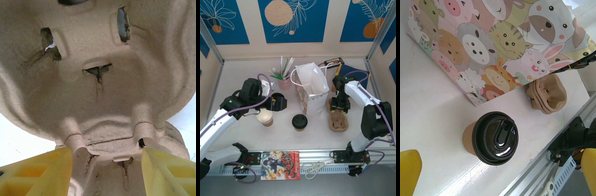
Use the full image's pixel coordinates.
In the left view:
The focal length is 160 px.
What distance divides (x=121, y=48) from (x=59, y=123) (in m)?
0.068

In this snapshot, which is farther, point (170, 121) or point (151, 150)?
point (170, 121)

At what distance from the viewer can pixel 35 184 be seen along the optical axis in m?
0.058

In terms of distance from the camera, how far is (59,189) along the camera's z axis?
0.073 m

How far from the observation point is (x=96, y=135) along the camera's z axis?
100 mm

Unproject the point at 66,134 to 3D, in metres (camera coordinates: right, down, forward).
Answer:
(-0.019, 0.023, 0.100)

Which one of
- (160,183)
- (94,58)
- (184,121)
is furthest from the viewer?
(184,121)

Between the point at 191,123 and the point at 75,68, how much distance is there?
14.6 centimetres

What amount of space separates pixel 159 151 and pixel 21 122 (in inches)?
3.07

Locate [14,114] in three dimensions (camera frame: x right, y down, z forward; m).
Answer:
(-0.046, 0.009, 0.091)

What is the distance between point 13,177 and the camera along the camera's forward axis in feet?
0.204

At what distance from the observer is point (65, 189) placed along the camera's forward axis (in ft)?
0.269

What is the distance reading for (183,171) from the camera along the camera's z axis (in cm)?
7.0

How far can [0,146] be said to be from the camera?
8.30 inches

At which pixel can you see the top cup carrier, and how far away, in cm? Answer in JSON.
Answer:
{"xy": [97, 61], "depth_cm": 12.2}

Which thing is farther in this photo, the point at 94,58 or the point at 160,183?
the point at 94,58

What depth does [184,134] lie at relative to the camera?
19.0 centimetres
